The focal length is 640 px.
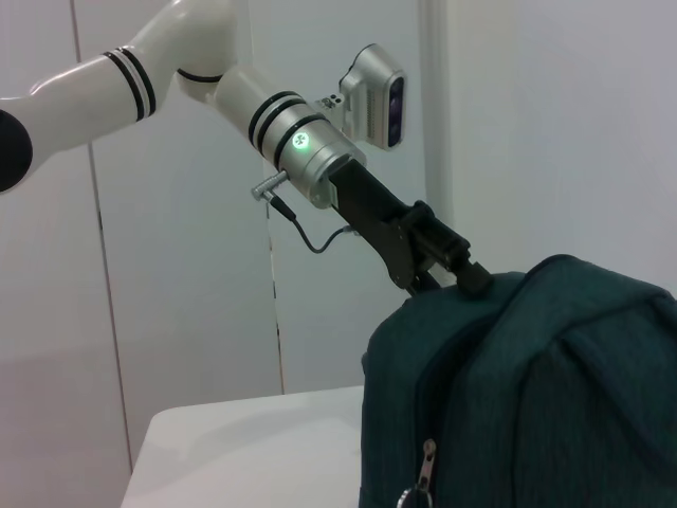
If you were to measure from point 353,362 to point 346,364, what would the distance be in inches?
0.77

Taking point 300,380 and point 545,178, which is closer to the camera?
point 545,178

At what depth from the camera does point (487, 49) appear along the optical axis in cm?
109.8

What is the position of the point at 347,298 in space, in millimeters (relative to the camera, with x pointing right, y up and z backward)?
(5, -105, -1578)

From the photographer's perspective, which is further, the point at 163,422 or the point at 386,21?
the point at 386,21

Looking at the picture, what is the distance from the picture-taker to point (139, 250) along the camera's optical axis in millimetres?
1534

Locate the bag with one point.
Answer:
(529,380)

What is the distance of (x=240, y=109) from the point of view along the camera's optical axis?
620 millimetres

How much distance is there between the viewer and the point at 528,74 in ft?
3.14

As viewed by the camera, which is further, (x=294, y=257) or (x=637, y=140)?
(x=294, y=257)

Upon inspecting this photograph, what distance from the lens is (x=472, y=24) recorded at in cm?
115.8

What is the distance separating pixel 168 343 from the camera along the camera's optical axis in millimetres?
1591

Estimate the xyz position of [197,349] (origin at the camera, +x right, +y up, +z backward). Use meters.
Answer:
(-0.370, -0.233, -1.603)

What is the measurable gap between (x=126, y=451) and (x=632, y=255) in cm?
133.8

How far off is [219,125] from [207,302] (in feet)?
1.41

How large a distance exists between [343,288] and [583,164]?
2.713 feet

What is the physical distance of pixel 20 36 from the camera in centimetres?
139.8

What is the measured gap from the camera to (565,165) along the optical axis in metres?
0.88
